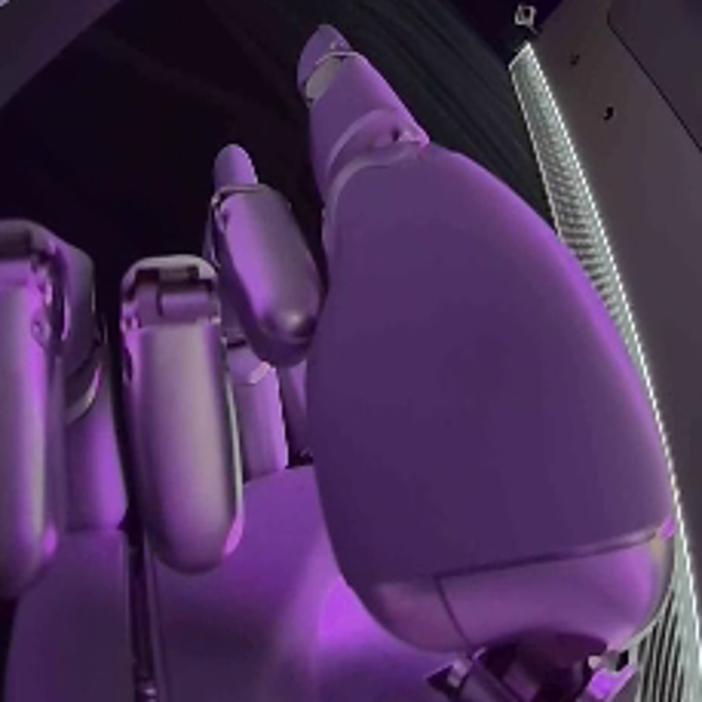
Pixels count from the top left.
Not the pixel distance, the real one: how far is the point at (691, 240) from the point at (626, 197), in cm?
That's roughly 36.7cm.

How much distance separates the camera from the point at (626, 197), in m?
Somewhere near 1.513m.

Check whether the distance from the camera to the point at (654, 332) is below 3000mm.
Yes

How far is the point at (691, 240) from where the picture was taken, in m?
Maybe 1.228m.

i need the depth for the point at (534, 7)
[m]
The camera is 2.215m from the point at (534, 7).

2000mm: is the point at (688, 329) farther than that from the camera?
No

